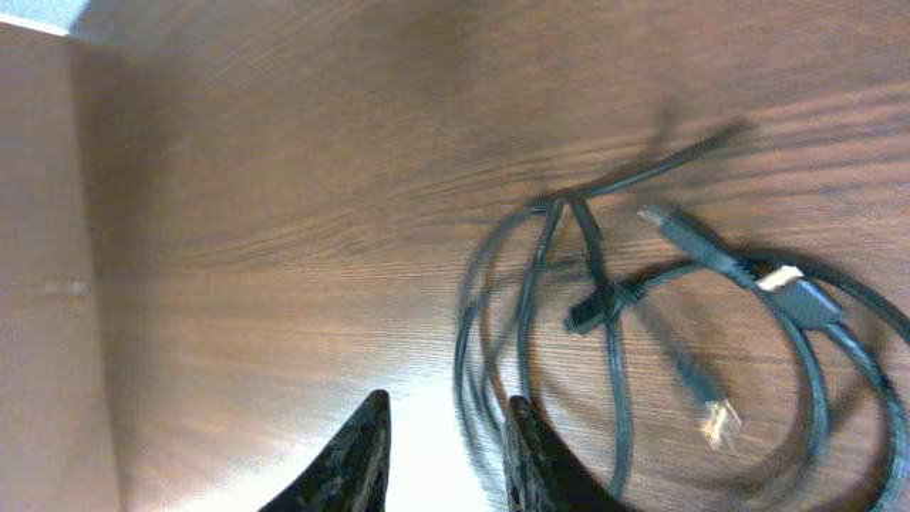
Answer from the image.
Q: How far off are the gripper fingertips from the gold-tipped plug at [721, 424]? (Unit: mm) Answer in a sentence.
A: From the end effector fingertips to the gold-tipped plug at [721, 424] it is 170 mm.
